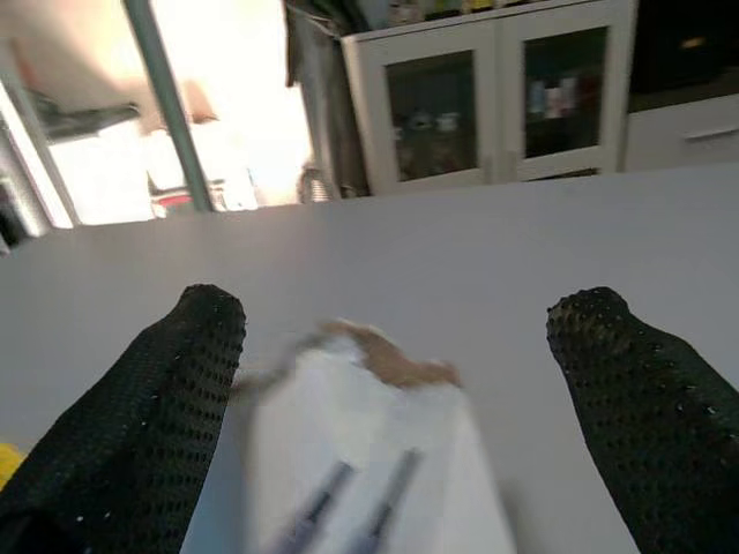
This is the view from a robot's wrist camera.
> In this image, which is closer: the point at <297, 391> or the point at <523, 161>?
the point at <297, 391>
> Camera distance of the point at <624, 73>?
roughly 100.5 centimeters
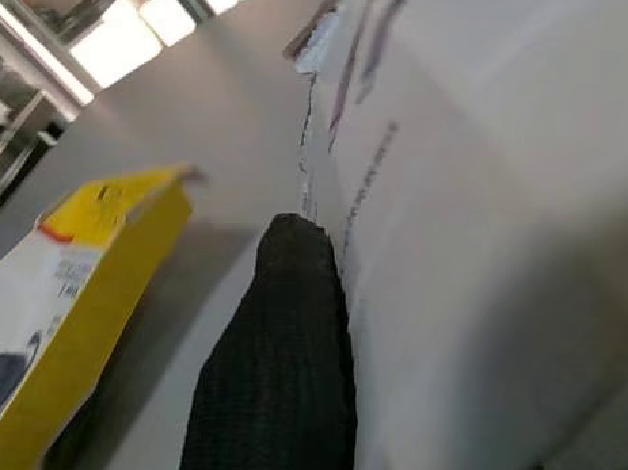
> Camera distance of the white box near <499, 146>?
roughly 6.6 centimeters
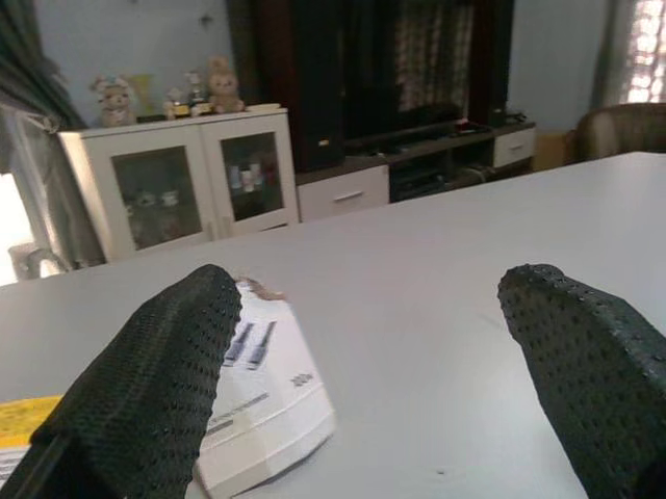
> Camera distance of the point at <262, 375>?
roughly 26.9 centimeters
